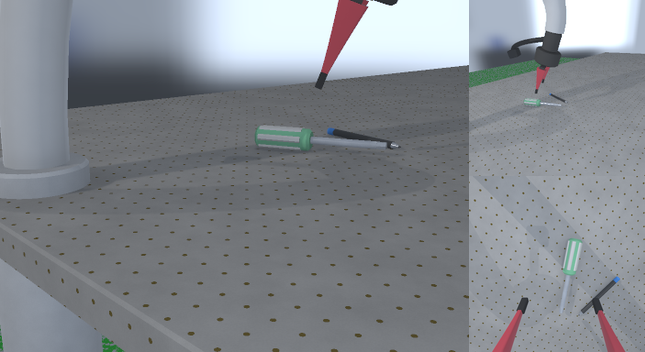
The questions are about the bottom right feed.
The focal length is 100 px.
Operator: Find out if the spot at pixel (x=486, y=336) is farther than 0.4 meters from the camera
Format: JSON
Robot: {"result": false}
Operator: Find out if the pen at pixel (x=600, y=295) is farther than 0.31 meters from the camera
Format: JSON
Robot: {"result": false}
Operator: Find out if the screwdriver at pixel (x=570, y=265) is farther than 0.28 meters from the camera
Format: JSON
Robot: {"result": false}
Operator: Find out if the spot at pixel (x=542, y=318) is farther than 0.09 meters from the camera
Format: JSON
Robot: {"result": true}
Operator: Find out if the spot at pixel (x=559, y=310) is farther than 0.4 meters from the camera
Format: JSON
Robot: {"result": false}
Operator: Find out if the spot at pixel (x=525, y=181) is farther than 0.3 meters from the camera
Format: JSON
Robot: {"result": false}
